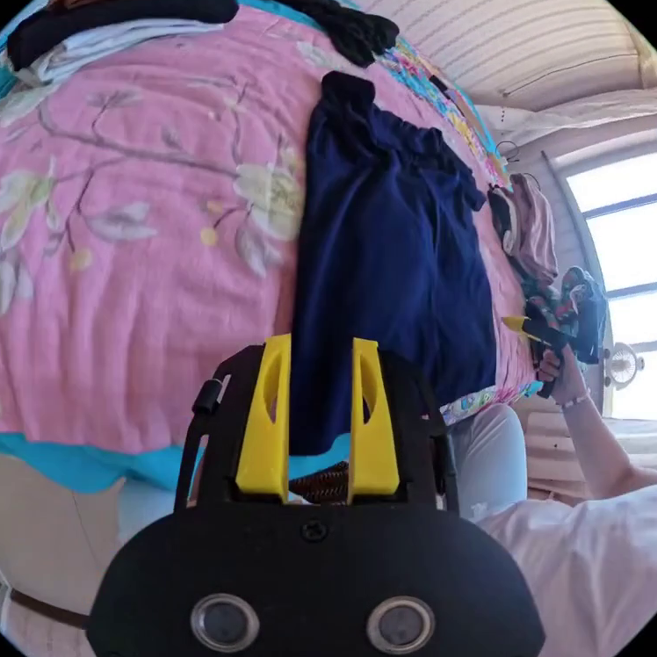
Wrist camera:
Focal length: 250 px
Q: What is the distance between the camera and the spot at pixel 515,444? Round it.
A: about 19 inches
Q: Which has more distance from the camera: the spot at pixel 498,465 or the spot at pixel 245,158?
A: the spot at pixel 498,465
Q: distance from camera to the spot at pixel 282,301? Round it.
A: about 9 inches
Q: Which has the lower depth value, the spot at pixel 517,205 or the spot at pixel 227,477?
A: the spot at pixel 227,477
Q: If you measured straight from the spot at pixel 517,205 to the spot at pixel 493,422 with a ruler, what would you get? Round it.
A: about 28 inches
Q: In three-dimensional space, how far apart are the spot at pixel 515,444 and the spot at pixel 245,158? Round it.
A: about 31 inches
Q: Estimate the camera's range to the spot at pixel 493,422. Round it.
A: about 22 inches
